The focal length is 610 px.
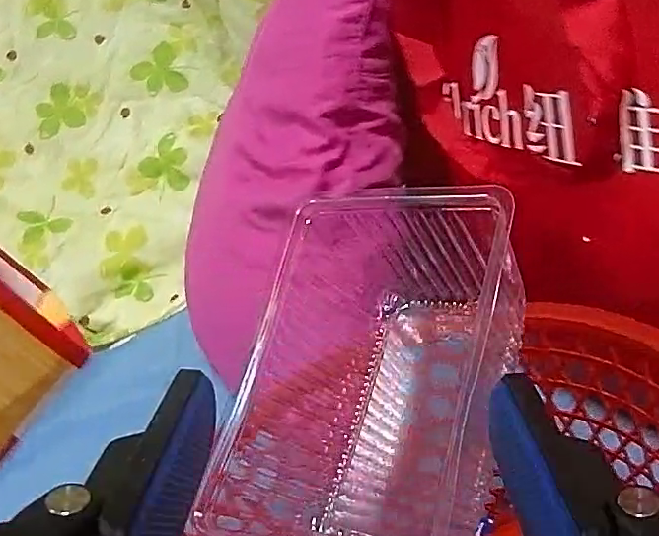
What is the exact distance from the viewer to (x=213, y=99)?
100.1 cm

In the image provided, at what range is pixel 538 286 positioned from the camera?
0.346m

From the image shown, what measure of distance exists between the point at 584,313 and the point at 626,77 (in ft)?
0.338

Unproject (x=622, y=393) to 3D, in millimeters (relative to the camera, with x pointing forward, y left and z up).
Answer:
(233, -124, -55)

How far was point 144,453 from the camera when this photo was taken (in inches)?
3.60

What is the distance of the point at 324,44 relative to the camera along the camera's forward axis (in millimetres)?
348

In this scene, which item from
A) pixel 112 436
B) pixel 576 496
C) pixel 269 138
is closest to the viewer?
pixel 576 496

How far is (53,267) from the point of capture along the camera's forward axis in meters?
0.946

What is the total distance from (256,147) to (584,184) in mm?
218

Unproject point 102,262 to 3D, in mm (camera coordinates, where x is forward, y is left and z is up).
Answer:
(948, 373, 5)

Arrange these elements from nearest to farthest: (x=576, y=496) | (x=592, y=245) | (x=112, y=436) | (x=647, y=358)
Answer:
(x=576, y=496) → (x=647, y=358) → (x=592, y=245) → (x=112, y=436)

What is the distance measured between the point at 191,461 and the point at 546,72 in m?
0.248

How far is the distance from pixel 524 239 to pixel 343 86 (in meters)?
0.140

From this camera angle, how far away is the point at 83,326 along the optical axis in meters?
0.948

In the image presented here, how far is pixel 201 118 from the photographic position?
0.997 m

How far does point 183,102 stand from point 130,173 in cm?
15.4

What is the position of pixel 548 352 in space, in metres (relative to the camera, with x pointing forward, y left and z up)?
(0.258, -0.097, -0.039)

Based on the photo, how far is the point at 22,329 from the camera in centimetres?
16.2

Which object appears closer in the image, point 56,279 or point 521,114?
point 521,114

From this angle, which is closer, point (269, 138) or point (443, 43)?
point (443, 43)

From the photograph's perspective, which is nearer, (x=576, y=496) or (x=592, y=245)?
(x=576, y=496)

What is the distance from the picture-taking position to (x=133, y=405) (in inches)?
25.10

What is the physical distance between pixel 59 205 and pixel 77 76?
0.779 ft
